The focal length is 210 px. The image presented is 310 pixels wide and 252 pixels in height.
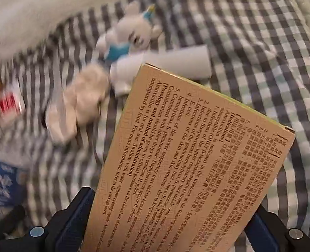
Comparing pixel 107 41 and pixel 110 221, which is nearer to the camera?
pixel 110 221

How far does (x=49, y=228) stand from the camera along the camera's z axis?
0.070 meters

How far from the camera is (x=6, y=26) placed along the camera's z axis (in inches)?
11.54

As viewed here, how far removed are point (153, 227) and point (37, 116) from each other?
24.3 cm

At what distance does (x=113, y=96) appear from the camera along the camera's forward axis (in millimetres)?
207

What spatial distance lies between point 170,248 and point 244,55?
17.8 centimetres

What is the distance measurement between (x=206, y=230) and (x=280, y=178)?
0.310 feet

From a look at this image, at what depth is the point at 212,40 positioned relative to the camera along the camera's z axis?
190 mm

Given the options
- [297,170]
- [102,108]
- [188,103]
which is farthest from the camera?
[102,108]

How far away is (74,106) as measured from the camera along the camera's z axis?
0.199m

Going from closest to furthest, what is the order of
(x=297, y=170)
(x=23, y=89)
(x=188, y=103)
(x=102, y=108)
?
(x=188, y=103)
(x=297, y=170)
(x=102, y=108)
(x=23, y=89)

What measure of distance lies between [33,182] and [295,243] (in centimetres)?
24.8

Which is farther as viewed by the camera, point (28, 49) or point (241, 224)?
point (28, 49)

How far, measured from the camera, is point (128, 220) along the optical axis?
0.086 metres

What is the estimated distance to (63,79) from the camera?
10.20 inches

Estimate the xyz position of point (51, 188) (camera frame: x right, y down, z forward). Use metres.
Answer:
(-0.114, 0.066, 0.197)

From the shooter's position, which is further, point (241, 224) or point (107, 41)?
point (107, 41)

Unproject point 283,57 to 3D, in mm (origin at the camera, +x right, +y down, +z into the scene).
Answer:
(135, -74, 180)

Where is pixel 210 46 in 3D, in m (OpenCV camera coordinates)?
(0.055, -0.081, 0.192)

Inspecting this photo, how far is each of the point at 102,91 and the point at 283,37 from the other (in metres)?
0.204

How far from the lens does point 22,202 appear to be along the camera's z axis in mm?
197

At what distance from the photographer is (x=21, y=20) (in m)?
0.280

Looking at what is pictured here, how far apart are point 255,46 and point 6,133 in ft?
1.115
